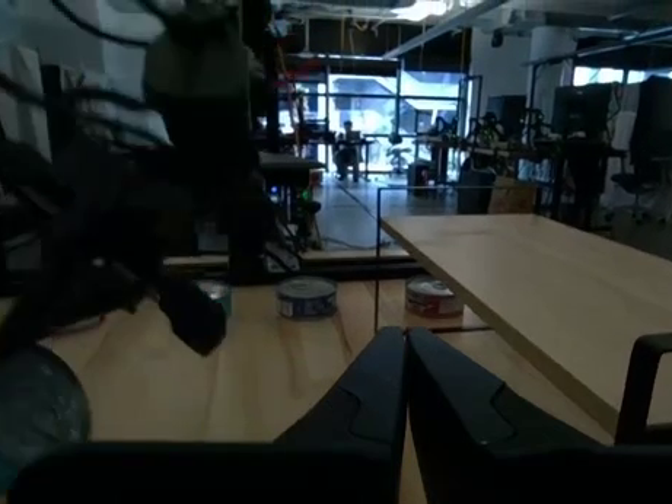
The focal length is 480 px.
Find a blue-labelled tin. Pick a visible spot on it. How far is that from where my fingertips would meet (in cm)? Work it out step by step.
Where the fingertips would meet: pixel (405, 345), depth ≈ 10.9 cm
Blue-labelled tin: pixel (305, 292), depth ≈ 62.9 cm
Forward = object depth - fingertip depth = 62.9 - 10.9 = 52.0 cm
Right of the fingertips ≈ -8.3 cm
Down from the fingertips ≈ 1.7 cm
Total distance = sqrt(forward^2 + right^2 + down^2) = sqrt(52.0^2 + (-8.3)^2 + 1.7^2) = 52.7 cm
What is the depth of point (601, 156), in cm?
347.6
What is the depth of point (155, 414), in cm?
41.0
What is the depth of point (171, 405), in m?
0.42
